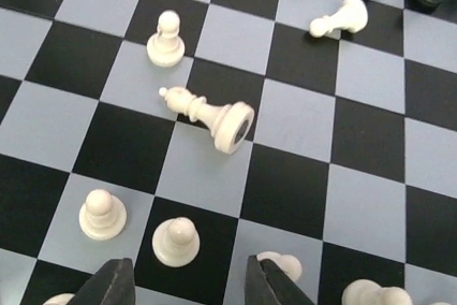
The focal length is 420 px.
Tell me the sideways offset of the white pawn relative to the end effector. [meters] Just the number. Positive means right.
-0.010

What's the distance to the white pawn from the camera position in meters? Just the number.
0.167

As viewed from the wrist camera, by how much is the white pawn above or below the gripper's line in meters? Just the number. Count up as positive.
+0.034

